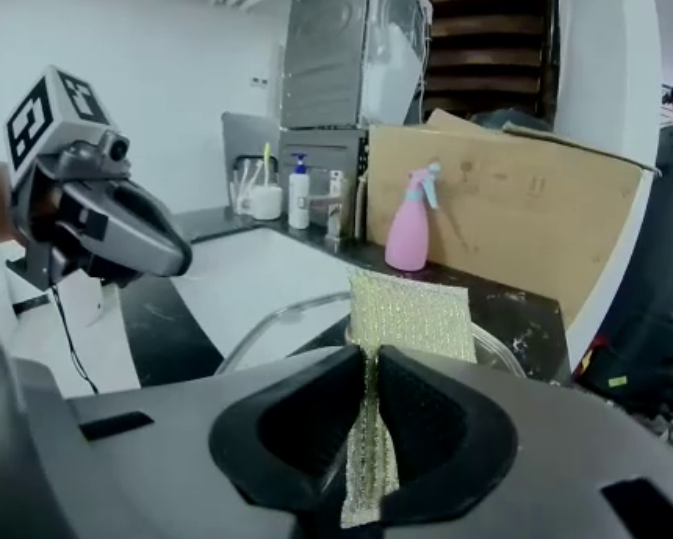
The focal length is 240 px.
### how far past the spot at pixel (x=554, y=375) is the spot at pixel (x=379, y=265), depth-wise
I need it in mm. Number only.
277

### Which sits closer to the camera, the spot at pixel (x=384, y=130) or the spot at pixel (x=396, y=52), in this frame?
spot at pixel (x=384, y=130)

### between the spot at pixel (x=365, y=18) and the spot at pixel (x=249, y=60) which is further from camera
spot at pixel (x=249, y=60)

### What's the camera depth reading for the spot at pixel (x=279, y=243)? I need it in mm. Number only.
654

### What distance is there between the spot at pixel (x=396, y=52) and the spot at pixel (x=379, y=265)? I need it in mm. Number only.
902

### The spot at pixel (x=365, y=18) to the spot at pixel (x=384, y=130), how far? I need it in mm. Number only.
637

